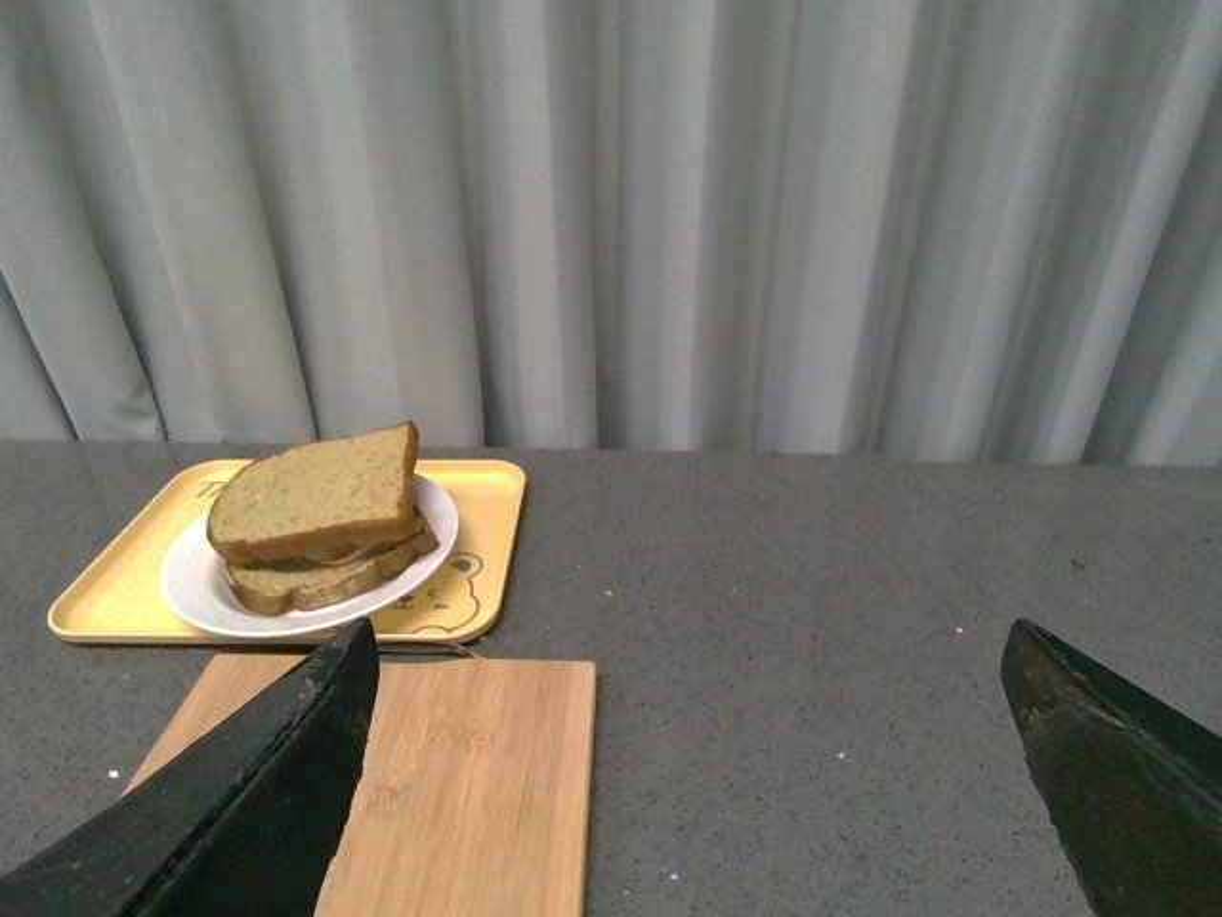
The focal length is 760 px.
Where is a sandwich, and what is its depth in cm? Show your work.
Location: (316, 524)
Endpoints: (213, 547), (415, 504)
Size in the image = sqrt((415 - 213)^2 + (547 - 504)^2) = 207 px
Physical size ≈ 13.6 cm
Depth = focal length * physical size / size in the image = 760 * 13.6 / 207 = 49.9 cm
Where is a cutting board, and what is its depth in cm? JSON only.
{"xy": [468, 820], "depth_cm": 37.3}
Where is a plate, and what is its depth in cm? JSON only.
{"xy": [197, 591], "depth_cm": 50.7}
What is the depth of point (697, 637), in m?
0.502
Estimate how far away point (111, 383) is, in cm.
70.3
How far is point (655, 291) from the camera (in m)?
0.673
